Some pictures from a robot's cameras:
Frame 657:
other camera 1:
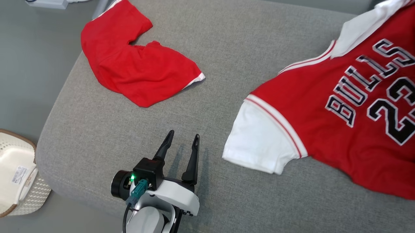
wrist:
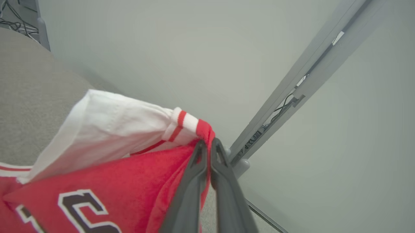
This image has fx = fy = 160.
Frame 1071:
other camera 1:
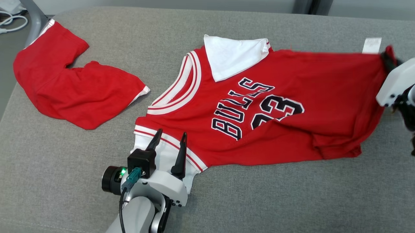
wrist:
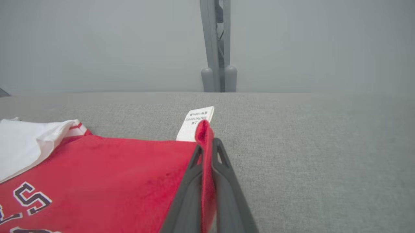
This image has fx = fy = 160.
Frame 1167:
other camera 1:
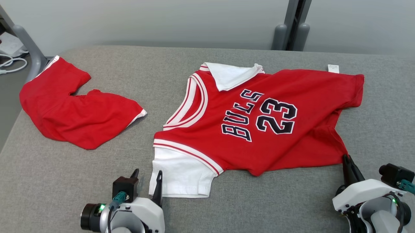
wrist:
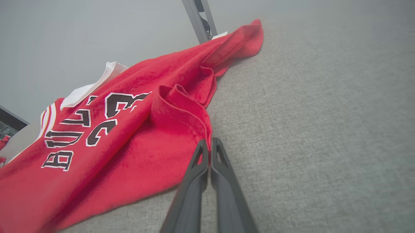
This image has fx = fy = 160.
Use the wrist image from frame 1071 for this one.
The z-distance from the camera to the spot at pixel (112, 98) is thirty-one centimetres.
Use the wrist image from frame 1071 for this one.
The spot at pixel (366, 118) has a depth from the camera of twenty-one centimetres.
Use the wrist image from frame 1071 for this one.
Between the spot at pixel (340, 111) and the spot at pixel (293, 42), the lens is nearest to the spot at pixel (340, 111).
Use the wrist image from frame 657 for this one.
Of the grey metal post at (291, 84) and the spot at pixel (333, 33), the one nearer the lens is the spot at pixel (333, 33).
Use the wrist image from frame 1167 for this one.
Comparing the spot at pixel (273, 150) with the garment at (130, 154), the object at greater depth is the garment at (130, 154).
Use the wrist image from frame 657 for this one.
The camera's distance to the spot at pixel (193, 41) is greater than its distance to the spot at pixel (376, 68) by fifteen centimetres.
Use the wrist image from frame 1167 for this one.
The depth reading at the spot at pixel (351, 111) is ten centimetres.
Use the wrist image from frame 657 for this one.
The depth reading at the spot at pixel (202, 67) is forty-five centimetres.
